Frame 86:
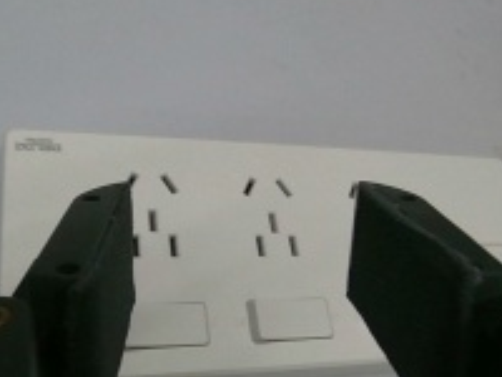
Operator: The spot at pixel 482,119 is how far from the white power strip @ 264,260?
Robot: 177 millimeters
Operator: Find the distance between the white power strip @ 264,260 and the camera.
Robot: 190 millimeters
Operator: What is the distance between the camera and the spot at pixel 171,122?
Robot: 234 millimeters
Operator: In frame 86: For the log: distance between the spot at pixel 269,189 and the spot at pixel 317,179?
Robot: 22 millimeters
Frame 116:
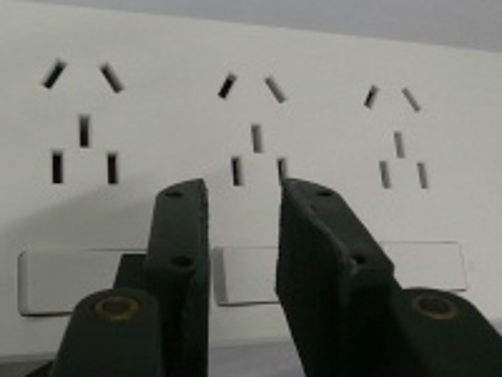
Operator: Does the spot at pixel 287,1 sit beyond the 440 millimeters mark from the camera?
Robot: Nope
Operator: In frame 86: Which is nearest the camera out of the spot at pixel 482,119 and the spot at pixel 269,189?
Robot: The spot at pixel 269,189
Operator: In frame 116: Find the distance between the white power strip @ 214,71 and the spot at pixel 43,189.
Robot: 54 millimeters
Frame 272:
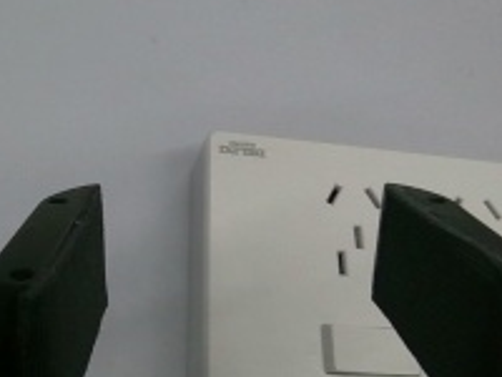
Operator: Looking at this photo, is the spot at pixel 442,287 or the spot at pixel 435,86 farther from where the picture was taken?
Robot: The spot at pixel 435,86
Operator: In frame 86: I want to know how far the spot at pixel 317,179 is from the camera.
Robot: 215 millimeters
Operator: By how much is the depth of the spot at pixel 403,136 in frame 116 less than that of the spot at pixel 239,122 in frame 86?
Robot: 84 millimeters
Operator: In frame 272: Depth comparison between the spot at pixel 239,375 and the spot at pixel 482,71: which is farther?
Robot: The spot at pixel 482,71
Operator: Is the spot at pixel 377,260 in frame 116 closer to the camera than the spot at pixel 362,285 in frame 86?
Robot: Yep
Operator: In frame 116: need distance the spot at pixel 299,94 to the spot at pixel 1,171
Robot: 81 millimeters
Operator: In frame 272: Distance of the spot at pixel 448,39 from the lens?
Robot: 265 millimeters
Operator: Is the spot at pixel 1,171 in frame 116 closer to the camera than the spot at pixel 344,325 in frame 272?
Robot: Yep
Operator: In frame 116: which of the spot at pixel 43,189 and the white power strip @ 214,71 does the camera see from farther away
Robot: The white power strip @ 214,71
